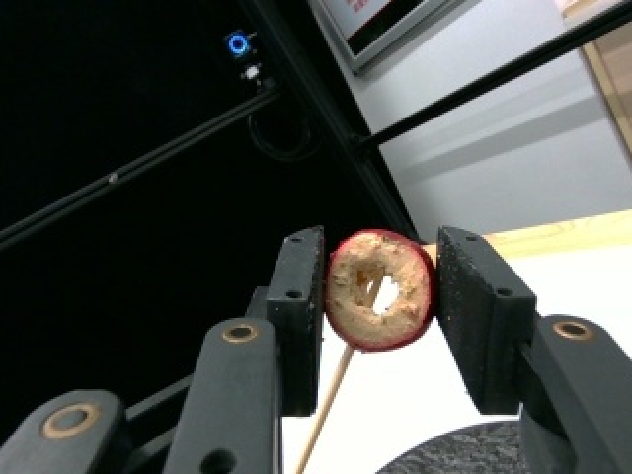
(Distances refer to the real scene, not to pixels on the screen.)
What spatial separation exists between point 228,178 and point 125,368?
2.131 ft

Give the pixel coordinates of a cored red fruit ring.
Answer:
(378, 291)

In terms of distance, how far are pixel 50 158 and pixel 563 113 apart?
1.512m

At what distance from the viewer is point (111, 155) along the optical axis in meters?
1.258

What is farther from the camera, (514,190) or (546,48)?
(514,190)

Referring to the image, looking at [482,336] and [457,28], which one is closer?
[482,336]

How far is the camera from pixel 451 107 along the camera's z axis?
3.955ft

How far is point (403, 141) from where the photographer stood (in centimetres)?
177.0

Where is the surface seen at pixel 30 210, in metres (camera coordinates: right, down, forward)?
(-0.728, -0.068, 1.144)

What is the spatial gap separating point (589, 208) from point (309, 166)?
1006 millimetres

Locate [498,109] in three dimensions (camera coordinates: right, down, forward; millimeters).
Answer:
(636, -443, 1447)

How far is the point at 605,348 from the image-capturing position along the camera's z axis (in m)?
0.060

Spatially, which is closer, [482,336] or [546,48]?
[482,336]

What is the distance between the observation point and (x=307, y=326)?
0.075 metres

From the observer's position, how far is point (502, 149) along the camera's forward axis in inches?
59.24

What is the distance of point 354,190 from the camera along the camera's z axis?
160.4cm

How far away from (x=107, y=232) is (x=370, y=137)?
2.901ft

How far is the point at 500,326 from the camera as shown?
7.1 cm
